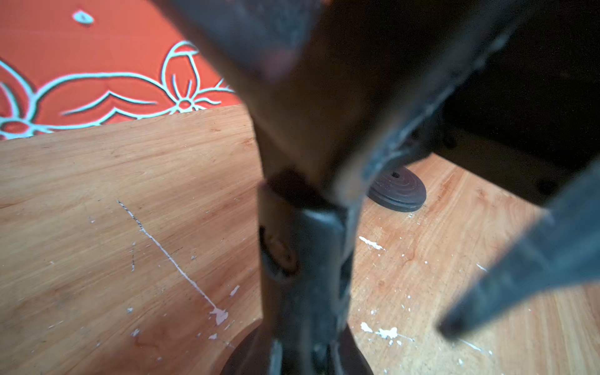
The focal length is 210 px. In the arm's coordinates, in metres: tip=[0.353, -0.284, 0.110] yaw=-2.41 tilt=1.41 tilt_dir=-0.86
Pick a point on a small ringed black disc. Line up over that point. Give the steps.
Small ringed black disc: at (397, 191)
Going straight down, the gripper lands at: (283, 371)
Offset right in the picture: about 0.154 m
Offset up in the picture: about 0.199 m
Picture right, in the arm's axes = (cos(yaw), sin(yaw)) = (cos(-2.41), sin(-2.41)) = (-0.744, -0.668)
Picture up, in the arm's axes = (-sin(yaw), cos(yaw)) = (0.668, -0.744)
Move = offset right * picture right + offset up * picture up = 0.154 * (-0.744, -0.668) + 0.199 * (0.668, -0.744) = (0.018, -0.251) m
New position = tip + move = (0.353, -0.284) + (0.018, -0.251) = (0.371, -0.535) m
Distance to move = sqrt(0.018^2 + (-0.251)^2) = 0.252 m
Lined up before moving (within 0.02 m)? 0.252 >= 0.02, so no
